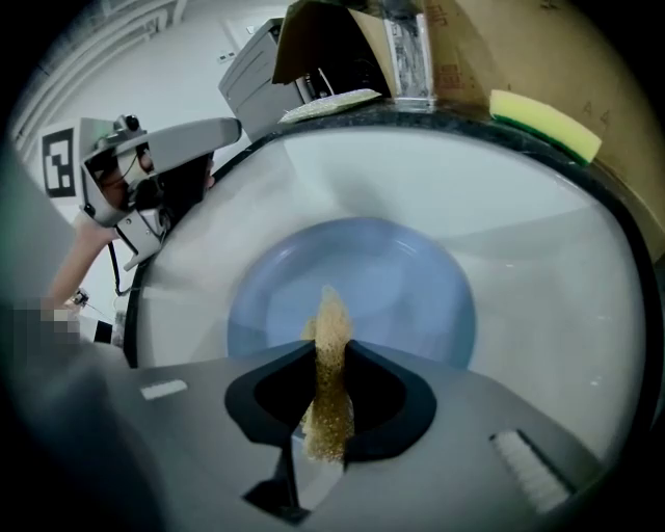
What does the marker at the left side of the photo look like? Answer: It is a square black-and-white pattern of blocky shapes.
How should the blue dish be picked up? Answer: Grip its rim and keep it level.
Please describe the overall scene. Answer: A gripper is working over a white basin with a round blue dish in it. Several items rest along the dark rim, with cardboard behind them. A person's arm and another device are visible on the left, in a bright room.
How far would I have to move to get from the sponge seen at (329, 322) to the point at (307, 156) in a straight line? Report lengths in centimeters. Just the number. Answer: 24.6
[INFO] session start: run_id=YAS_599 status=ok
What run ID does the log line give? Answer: The run ID in the log line is YAS_599.
